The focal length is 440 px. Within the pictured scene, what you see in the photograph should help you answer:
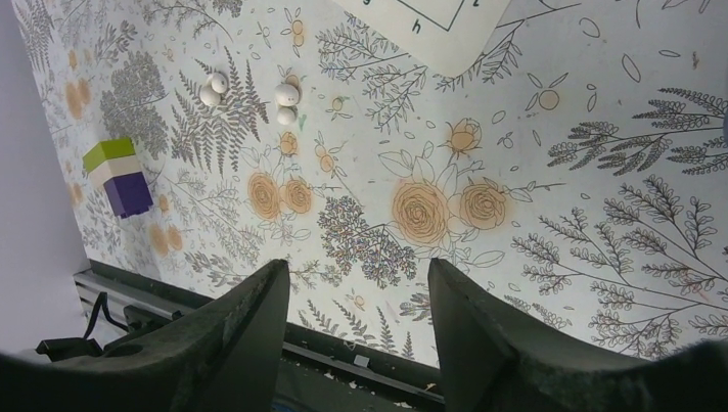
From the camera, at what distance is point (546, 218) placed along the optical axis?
0.223m

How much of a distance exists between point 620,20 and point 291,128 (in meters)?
0.210

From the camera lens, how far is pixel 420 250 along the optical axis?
277mm

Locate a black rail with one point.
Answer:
[352, 374]

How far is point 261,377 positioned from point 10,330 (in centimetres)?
79.6

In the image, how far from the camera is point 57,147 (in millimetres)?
631

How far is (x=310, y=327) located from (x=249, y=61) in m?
0.216

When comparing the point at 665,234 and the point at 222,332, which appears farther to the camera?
the point at 665,234

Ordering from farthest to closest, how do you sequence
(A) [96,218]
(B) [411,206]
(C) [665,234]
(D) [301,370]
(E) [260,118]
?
(A) [96,218] > (D) [301,370] > (E) [260,118] > (B) [411,206] > (C) [665,234]

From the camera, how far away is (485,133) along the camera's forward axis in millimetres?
232

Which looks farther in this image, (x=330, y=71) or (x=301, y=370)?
(x=301, y=370)

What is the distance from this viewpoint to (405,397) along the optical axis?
0.324 metres

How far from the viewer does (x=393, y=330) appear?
1.017 ft

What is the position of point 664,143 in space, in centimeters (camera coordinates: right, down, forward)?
(12.5, -2.6, 18.5)

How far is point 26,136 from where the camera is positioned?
68.6 cm

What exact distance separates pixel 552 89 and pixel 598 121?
0.025 m

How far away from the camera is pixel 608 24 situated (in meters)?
0.186

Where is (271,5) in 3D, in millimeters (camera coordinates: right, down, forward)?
(-63, -136, 302)

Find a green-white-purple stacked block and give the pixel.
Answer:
[119,175]
